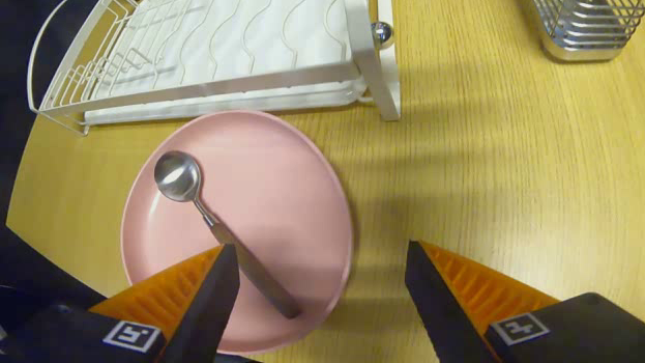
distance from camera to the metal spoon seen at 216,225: 9.6 inches
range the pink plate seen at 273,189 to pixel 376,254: 3.4 inches
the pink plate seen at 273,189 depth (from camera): 9.4 inches
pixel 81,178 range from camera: 13.5 inches
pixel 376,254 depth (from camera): 8.3 inches
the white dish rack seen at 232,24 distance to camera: 11.8 inches
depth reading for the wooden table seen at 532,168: 7.3 inches
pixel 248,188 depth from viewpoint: 9.7 inches
